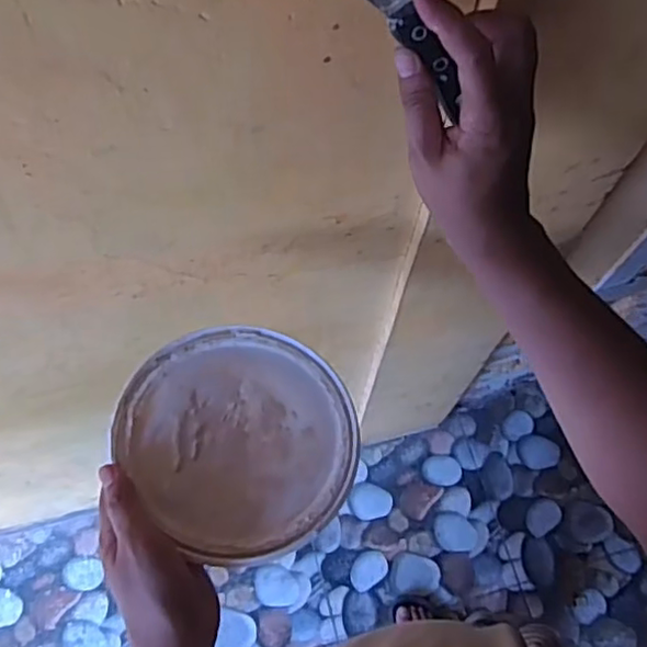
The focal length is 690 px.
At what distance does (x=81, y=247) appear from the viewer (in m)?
0.561

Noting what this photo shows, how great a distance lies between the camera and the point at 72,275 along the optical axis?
1.972 feet

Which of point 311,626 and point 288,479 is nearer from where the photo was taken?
point 288,479

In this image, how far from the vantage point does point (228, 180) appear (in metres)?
0.537

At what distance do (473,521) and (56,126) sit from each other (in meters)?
1.315

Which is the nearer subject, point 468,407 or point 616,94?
point 616,94

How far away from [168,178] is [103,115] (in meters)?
0.083

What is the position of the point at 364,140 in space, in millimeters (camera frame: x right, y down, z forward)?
(32, -144, 542)

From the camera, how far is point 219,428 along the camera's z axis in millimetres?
513

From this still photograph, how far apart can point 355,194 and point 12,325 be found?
1.142 ft

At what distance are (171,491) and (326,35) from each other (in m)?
0.322

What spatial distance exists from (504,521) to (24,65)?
1390 mm

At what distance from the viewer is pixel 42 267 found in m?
0.571

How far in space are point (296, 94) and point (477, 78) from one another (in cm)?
14.5

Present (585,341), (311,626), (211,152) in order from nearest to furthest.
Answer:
(585,341)
(211,152)
(311,626)

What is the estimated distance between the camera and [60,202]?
1.658ft

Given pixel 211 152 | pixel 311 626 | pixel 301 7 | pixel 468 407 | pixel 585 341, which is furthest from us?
pixel 468 407

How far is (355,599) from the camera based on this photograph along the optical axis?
1.456 metres

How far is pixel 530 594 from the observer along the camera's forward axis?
1.459 metres

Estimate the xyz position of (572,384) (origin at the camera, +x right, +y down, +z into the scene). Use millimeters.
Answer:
(162, 40, 448)

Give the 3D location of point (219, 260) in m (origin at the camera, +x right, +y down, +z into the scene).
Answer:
(-0.098, -0.059, 0.648)

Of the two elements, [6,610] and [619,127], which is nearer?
[619,127]

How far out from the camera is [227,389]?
0.529 metres
